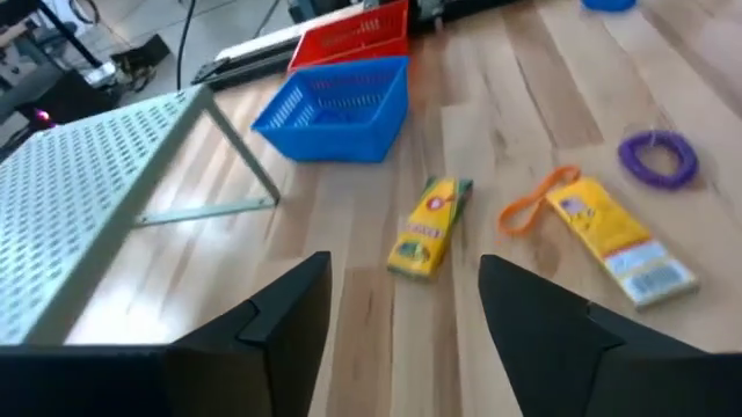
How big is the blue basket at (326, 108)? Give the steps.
True span ≈ 15.9 cm
Opposite edges: (264, 109), (406, 109)
Span in pixels = 406 − 264 = 142 px
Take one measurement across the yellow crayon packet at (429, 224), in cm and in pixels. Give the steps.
True span ≈ 3.7 cm
Opposite edges: (409, 215), (450, 234)
Span in pixels = √((450 − 409)² + (234 − 215)²) = 45 px
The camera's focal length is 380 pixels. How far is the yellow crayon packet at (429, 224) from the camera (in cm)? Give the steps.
Distance = focal length × true span ÷ span in pixels = 380 × 3.7 ÷ 45 = 31.2 cm
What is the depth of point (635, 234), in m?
0.240
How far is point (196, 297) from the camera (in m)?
0.356
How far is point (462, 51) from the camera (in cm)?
48.1
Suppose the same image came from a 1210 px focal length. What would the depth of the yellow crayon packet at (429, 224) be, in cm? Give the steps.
Distance = focal length × true span ÷ span in pixels = 1210 × 3.7 ÷ 45 = 99.5 cm
